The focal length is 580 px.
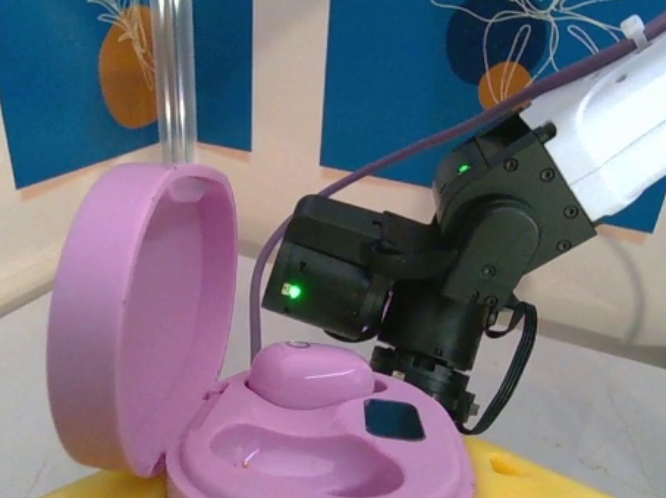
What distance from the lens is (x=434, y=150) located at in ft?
2.375

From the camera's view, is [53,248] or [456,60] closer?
[456,60]

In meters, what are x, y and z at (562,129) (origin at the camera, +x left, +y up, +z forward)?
(-0.104, 0.054, 0.266)

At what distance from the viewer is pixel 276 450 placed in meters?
0.077

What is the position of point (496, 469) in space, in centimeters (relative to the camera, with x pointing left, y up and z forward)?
(-2.3, -3.1, 7.9)

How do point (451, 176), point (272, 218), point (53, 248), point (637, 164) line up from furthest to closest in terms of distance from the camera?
point (272, 218)
point (53, 248)
point (451, 176)
point (637, 164)

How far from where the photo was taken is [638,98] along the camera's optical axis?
25.8 cm

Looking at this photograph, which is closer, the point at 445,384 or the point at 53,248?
the point at 445,384

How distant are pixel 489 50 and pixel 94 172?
51.1cm

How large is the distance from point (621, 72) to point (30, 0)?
0.603 metres

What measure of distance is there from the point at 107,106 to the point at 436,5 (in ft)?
1.408

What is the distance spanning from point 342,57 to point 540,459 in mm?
511

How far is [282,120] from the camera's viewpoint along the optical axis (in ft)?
2.622

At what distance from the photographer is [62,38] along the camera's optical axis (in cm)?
65.8

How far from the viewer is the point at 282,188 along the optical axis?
2.749 feet

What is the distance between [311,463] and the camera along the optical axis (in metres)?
0.075

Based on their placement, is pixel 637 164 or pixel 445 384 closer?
pixel 637 164

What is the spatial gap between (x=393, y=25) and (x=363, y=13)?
0.136ft

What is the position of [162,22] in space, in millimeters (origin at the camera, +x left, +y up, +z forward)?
(234, 310, 786)

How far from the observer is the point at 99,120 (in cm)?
73.8

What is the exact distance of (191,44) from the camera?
81.1 cm

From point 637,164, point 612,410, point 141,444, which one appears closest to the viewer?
point 141,444

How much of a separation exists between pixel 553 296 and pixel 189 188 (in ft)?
2.337
